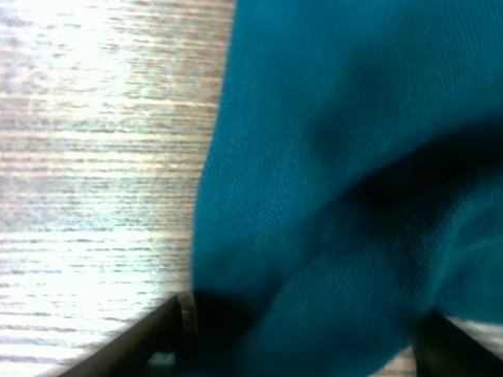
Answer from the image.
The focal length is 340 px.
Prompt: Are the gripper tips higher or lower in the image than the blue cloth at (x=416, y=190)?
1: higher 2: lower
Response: 2: lower

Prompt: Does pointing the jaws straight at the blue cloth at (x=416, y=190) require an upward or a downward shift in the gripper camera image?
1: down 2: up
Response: 2: up

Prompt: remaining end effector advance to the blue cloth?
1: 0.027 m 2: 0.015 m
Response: 2: 0.015 m

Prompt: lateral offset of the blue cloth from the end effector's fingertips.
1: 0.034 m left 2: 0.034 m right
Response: 2: 0.034 m right

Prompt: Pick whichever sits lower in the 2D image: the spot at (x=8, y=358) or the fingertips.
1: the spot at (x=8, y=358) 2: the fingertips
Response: 1: the spot at (x=8, y=358)

